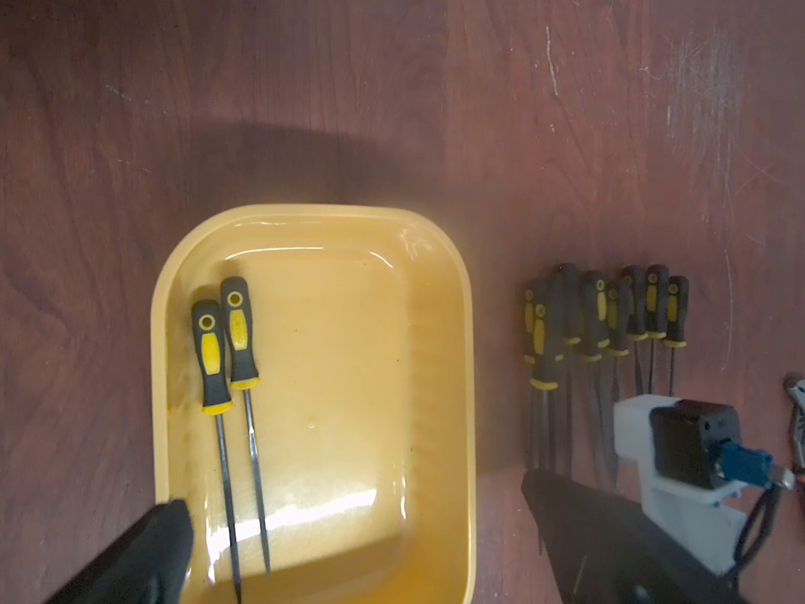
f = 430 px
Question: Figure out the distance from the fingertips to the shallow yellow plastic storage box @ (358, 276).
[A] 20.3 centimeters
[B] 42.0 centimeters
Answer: [A] 20.3 centimeters

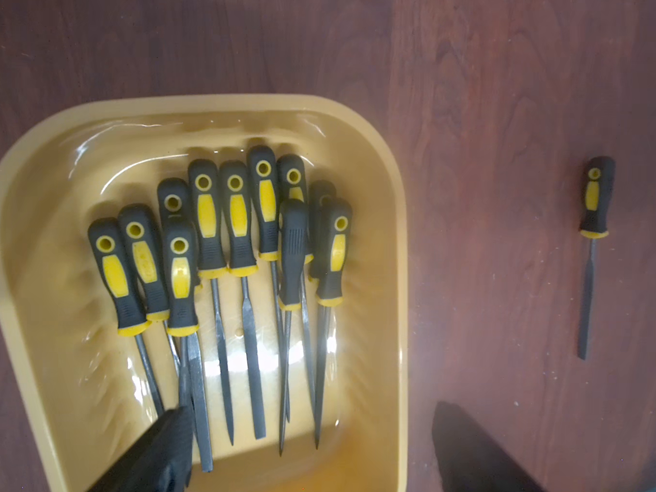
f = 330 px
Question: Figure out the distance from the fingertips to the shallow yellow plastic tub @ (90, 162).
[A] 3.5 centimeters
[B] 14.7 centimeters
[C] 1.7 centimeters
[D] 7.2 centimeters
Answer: [B] 14.7 centimeters

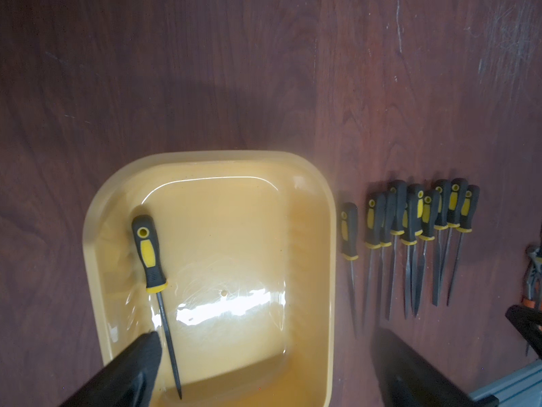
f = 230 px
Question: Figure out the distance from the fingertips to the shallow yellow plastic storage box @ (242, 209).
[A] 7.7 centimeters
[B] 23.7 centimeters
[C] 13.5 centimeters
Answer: [C] 13.5 centimeters

